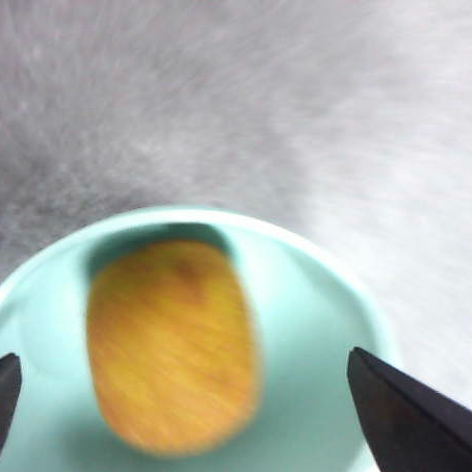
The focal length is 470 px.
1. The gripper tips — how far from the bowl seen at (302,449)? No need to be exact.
Roughly 7 cm.
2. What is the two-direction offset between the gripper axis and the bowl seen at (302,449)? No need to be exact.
4 cm right / 5 cm down.
